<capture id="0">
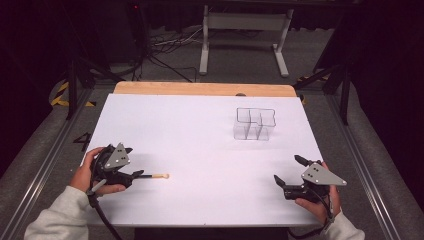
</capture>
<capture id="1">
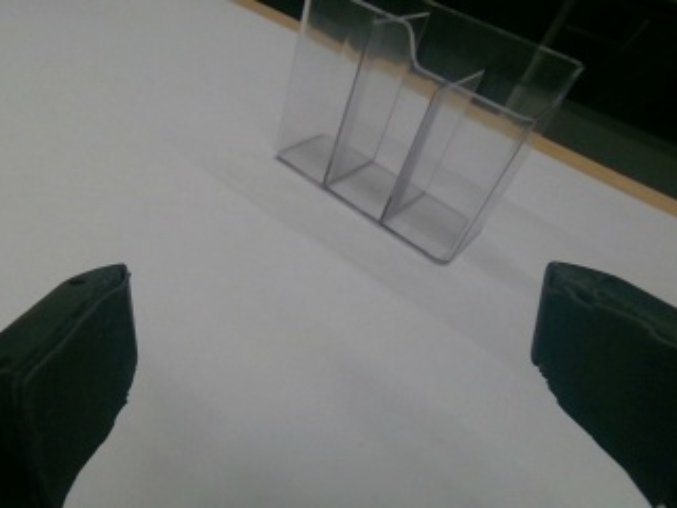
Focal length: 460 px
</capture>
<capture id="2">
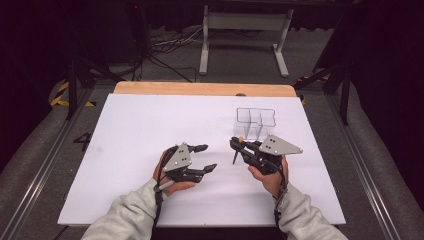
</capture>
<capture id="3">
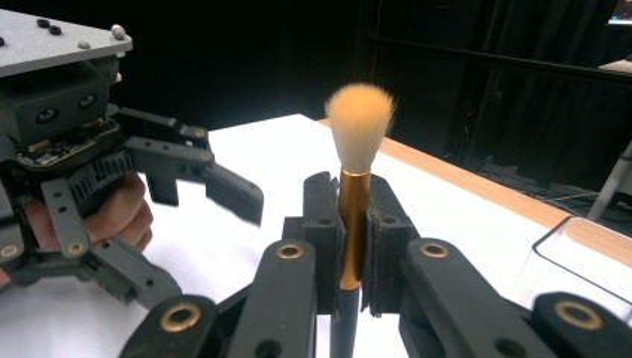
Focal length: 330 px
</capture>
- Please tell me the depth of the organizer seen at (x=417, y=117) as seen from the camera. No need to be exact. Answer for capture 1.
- The range from the camera to the organizer seen at (x=417, y=117) is 22 cm.
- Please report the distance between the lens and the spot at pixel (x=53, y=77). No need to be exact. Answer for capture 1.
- The estimated depth of the spot at pixel (x=53, y=77) from the camera is 29 cm.
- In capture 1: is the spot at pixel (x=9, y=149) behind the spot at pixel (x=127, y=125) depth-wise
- No.
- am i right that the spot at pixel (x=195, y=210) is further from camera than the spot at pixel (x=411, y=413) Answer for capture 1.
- Yes.
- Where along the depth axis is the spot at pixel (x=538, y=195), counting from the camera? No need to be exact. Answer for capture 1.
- Relative to the camera, the spot at pixel (x=538, y=195) sits at a depth of 35 cm.
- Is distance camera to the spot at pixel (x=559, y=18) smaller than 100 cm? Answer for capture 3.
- No.
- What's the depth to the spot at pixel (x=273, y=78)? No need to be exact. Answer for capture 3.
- The distance between the camera and the spot at pixel (x=273, y=78) comes out to 138 cm.
